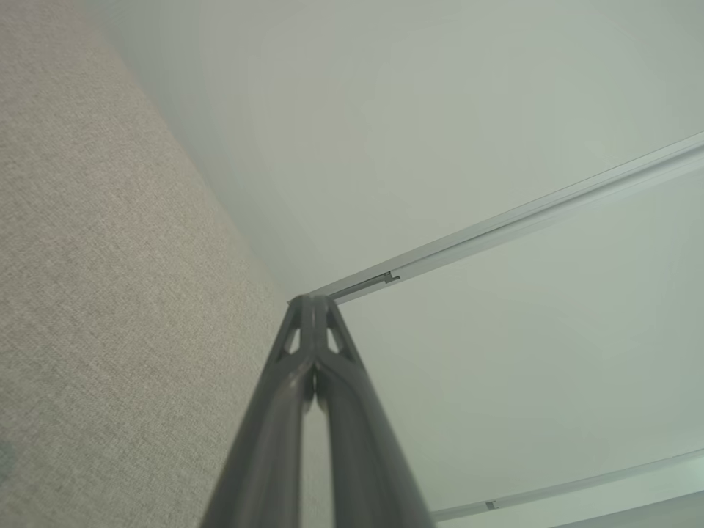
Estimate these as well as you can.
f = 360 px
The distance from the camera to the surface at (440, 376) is 97.1 cm.
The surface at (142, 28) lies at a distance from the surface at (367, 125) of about 40.9 cm.
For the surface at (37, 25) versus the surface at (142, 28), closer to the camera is the surface at (37, 25).
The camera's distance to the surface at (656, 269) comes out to 83.7 cm.
